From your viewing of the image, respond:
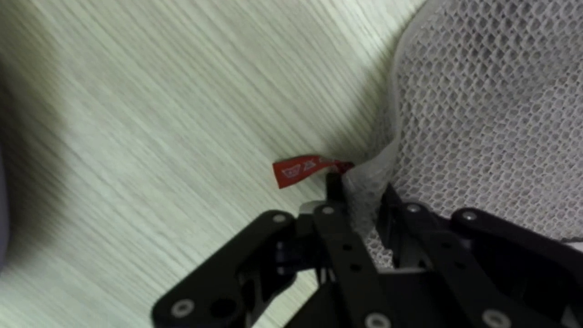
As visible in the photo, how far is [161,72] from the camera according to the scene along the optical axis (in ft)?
0.486

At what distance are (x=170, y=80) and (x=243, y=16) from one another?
0.143 feet

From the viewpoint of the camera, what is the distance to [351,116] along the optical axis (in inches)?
6.33

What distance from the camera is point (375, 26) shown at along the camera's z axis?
14.9 centimetres

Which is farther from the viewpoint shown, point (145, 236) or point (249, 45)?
point (145, 236)

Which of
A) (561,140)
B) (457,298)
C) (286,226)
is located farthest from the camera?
(561,140)

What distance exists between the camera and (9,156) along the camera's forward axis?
6.07 inches

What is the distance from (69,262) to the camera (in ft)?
0.568

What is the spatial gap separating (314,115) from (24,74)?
0.128 meters

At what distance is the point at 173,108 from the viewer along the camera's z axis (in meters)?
0.153

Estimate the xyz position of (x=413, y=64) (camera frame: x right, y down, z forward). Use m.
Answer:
(0.055, -0.044, 0.155)

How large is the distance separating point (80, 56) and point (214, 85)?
57 mm

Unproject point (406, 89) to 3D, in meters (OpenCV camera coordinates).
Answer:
(0.053, -0.034, 0.158)

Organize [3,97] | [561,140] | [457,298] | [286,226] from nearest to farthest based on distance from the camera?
[457,298] → [286,226] → [3,97] → [561,140]

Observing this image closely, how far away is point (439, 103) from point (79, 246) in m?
0.195

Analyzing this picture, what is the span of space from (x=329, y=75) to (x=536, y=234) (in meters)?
0.100

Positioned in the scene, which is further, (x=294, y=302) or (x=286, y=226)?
(x=294, y=302)

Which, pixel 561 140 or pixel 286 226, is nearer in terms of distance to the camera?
pixel 286 226

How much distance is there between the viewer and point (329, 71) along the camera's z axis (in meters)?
0.154

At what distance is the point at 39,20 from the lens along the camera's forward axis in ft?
0.453

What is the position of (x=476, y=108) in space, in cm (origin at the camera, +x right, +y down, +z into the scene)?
(8.9, -2.5, 16.3)

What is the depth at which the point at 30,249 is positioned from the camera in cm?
16.9

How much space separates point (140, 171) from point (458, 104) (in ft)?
0.517
